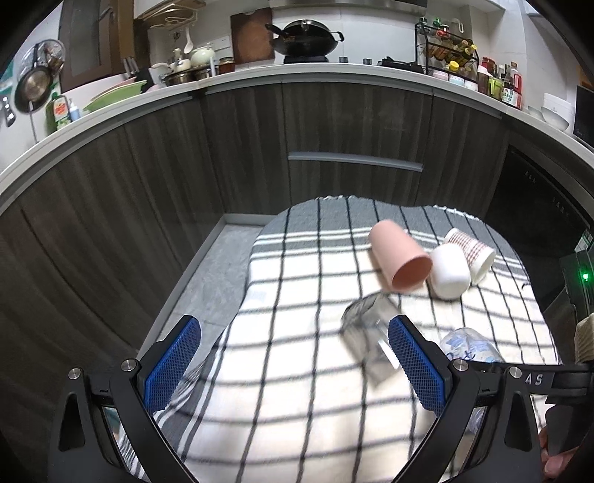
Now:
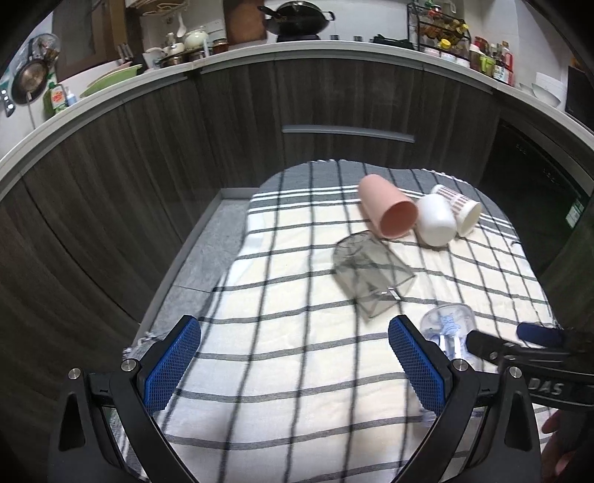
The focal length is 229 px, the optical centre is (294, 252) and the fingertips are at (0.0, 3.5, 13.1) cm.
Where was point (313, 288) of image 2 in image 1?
[320, 351]
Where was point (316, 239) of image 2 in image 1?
[323, 293]
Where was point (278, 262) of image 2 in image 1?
[283, 319]
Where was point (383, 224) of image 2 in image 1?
[395, 279]
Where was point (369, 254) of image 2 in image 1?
[379, 312]
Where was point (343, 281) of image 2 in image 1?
[352, 343]
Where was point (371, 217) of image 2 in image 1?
[382, 268]
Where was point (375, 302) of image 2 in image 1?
[383, 366]
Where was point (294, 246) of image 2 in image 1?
[300, 302]
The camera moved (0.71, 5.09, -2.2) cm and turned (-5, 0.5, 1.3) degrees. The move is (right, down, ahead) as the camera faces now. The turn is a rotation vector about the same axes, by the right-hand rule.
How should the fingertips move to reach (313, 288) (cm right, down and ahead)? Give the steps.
In image 1: (320, 351)
Lens distortion: too large to triangulate
Depth ≈ 29.3 cm
Right of the camera ≈ 2.5 cm
Down from the camera ≈ 4.8 cm
From the fingertips = (right, down, depth) - fingertips = (2.5, 4.8, 29.3) - (0.0, 3.5, 13.1) = (2.5, 1.3, 16.2) cm
Between the fingers? no
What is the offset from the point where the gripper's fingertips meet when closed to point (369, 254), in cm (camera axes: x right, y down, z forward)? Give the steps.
In image 1: (379, 312)
Lens distortion: too large to triangulate
Depth ≈ 26.0 cm
Right of the camera ≈ 8.9 cm
Down from the camera ≈ 0.3 cm
From the fingertips = (right, down, depth) - fingertips = (8.9, 0.3, 26.0) - (0.0, 3.5, 13.1) = (8.9, -3.2, 12.9) cm
Between the fingers? no
